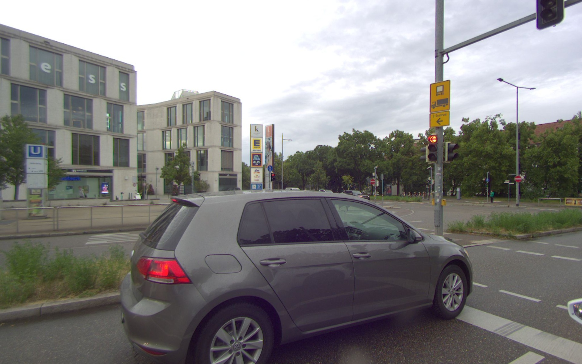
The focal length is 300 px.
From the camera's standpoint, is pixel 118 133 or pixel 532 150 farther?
pixel 532 150

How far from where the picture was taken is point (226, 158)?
5099 centimetres

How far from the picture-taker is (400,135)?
7477 centimetres

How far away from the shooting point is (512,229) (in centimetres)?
1011

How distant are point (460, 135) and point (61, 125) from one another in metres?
65.2

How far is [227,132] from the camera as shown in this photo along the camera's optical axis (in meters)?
51.2

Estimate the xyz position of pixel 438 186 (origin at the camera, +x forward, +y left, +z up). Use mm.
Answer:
(54584, -26561, -349)

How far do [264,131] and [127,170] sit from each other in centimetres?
1793

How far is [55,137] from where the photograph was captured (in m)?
31.5

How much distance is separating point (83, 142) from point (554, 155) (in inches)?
2443

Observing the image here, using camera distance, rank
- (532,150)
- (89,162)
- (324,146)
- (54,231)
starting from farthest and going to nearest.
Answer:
(324,146)
(532,150)
(89,162)
(54,231)

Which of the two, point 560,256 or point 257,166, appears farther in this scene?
point 257,166

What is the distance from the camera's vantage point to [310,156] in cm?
7734

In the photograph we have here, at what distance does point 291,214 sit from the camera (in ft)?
11.4

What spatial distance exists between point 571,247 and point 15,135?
29.7m

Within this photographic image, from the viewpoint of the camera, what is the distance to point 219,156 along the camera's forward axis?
49303 millimetres

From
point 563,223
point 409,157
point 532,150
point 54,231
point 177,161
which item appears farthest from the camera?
point 409,157

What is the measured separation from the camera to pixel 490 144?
46562mm

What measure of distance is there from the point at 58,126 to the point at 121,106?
285 inches

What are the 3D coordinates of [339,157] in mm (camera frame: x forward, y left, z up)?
(60807, -9472, 5121)

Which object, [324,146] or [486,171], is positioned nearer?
[486,171]

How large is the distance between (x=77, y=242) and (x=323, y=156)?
199 feet

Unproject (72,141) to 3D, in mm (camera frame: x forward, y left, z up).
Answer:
(36773, 27178, 5049)
